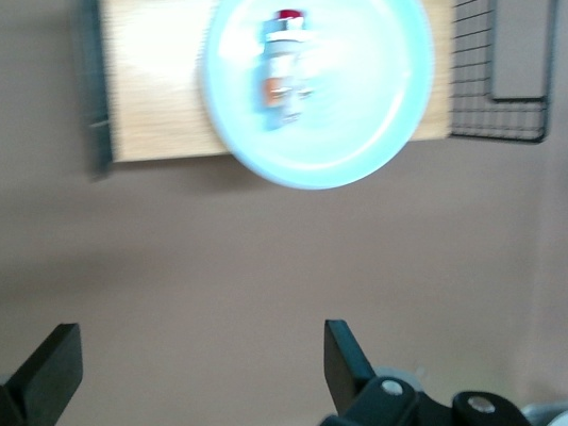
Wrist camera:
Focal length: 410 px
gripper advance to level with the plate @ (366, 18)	7 inches
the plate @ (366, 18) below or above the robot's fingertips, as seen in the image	above
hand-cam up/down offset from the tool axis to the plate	up: 7 inches
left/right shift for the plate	right: 5 inches
